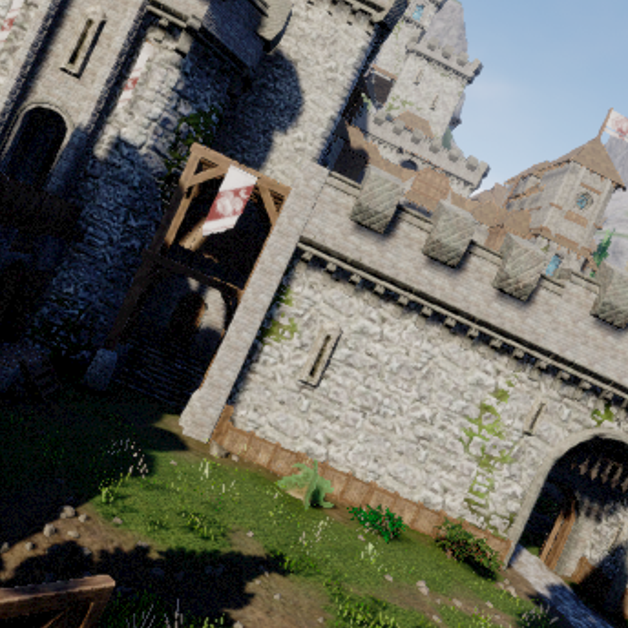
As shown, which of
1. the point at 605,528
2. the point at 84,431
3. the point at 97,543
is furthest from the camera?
the point at 605,528

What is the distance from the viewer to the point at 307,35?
27006mm

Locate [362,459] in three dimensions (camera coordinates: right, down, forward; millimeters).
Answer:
(1808, 5483, 22420)

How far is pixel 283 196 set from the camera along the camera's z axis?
71.9ft

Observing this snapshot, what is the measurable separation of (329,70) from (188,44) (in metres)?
7.55

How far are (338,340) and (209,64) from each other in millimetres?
12464

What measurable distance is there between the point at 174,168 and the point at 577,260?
5417 cm

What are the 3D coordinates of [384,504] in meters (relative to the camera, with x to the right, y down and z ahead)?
(2.64, 7.21, 22.47)

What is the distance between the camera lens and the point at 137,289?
70.4ft

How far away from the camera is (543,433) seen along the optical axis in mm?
23283

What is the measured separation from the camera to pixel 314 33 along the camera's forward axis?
27042 mm

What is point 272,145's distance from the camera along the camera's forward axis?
2714 cm

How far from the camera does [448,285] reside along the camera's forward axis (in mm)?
21897

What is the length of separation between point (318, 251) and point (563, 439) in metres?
12.2

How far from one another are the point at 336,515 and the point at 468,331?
8.38 meters

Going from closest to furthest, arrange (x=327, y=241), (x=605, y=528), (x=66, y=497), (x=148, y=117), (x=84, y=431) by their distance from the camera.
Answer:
(x=66, y=497) < (x=84, y=431) < (x=327, y=241) < (x=148, y=117) < (x=605, y=528)

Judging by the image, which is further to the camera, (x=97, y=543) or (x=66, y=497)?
(x=66, y=497)

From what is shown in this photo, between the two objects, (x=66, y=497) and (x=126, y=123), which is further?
(x=126, y=123)

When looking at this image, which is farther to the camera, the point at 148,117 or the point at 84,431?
the point at 148,117

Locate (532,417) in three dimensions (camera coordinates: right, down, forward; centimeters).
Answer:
(844, 397, 2302)

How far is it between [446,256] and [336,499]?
32.6 feet

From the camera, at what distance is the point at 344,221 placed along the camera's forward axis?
69.6 feet

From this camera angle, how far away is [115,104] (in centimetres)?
2232
